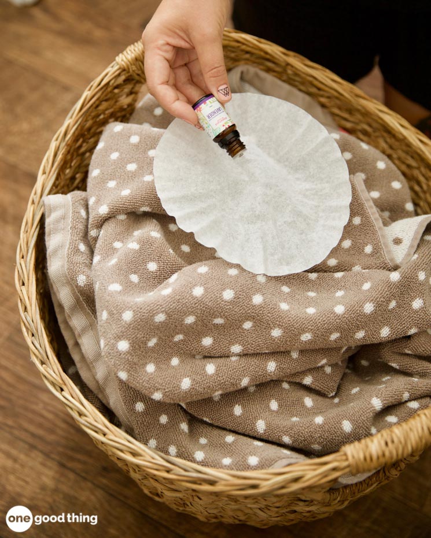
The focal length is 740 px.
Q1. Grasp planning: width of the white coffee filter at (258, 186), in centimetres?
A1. about 18.2 cm

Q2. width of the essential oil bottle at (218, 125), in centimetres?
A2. about 2.3 cm

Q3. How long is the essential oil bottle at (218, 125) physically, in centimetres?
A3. about 6.0 cm

